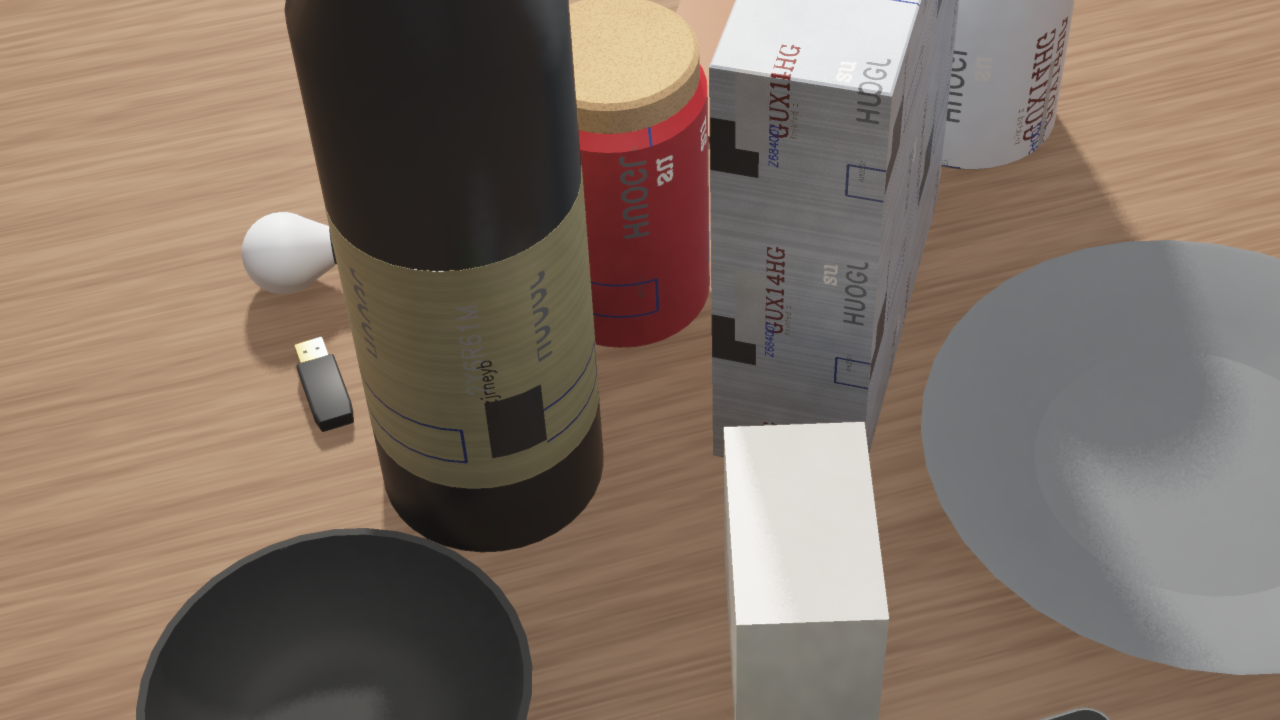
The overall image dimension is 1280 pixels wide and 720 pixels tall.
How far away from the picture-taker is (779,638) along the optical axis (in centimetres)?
64.8

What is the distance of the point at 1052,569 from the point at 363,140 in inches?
11.95

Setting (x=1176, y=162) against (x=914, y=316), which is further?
(x=1176, y=162)

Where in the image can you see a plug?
(323, 385)

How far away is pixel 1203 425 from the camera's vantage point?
782 mm

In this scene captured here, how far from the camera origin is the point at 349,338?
834 mm

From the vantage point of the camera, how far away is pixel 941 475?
2.452 feet

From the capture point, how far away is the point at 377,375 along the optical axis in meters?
0.701

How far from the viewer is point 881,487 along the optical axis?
772 mm

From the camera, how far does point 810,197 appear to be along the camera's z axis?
665mm

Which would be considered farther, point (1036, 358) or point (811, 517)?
point (1036, 358)

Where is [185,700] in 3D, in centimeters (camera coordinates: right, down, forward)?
(-16.0, 12.0, 69.5)

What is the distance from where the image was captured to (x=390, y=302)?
2.166 ft

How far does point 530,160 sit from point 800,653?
0.609ft

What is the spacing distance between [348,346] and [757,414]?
18.5cm

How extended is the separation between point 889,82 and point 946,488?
0.183 meters

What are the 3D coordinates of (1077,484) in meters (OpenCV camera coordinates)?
(0.169, 0.048, 0.765)

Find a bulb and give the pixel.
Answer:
(287, 252)

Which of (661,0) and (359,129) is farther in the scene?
(661,0)
